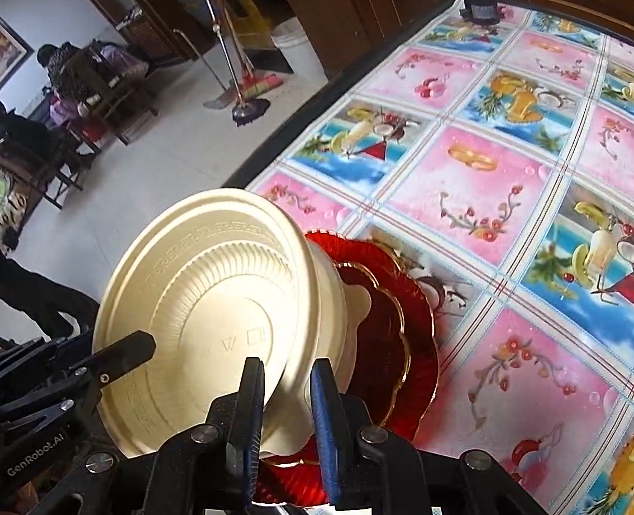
1. Which one is closer to the lens, the spot at (374,88) or the spot at (484,176), in this image?
The spot at (484,176).
2. Is the spot at (110,434) further back in the scene than the spot at (298,121)? (Y/N)
N.
3. What's the z-distance of the spot at (375,38) from the camera?
1355 millimetres.
4. Estimate the distance between the camera and the spot at (236,173).
428 millimetres.
5. What depth would a depth sensor at the camera report for the spot at (435,281)?
263 millimetres.
